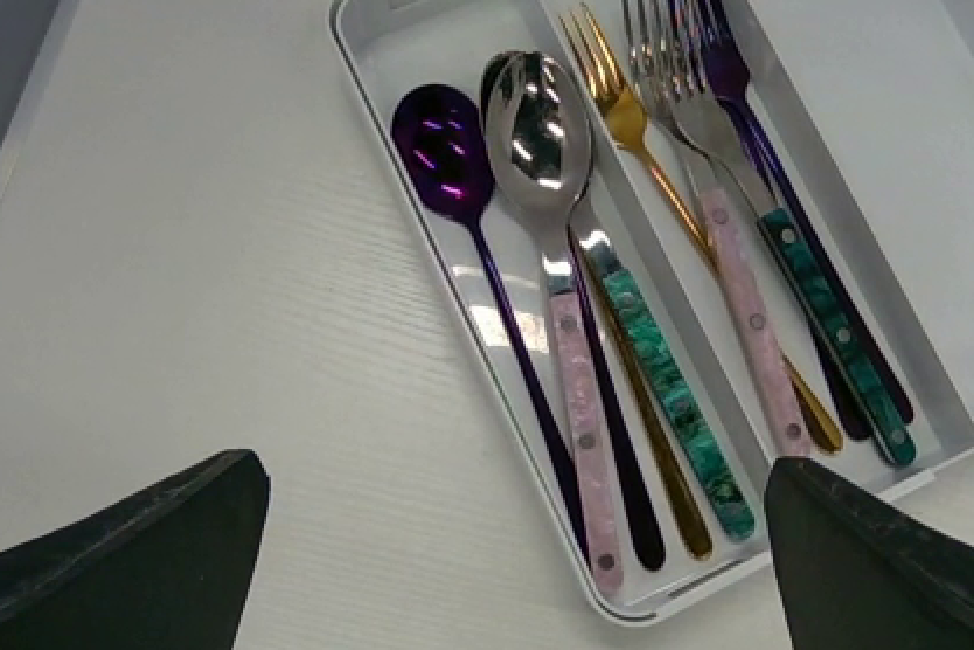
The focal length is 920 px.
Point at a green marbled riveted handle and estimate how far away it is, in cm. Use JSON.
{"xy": [664, 377], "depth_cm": 35.8}
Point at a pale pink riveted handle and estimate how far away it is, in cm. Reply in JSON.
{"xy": [769, 368], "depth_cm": 36.5}
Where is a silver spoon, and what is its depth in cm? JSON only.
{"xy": [540, 146], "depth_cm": 35.7}
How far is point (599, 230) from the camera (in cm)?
37.0
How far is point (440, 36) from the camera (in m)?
0.392
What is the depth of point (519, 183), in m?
0.359
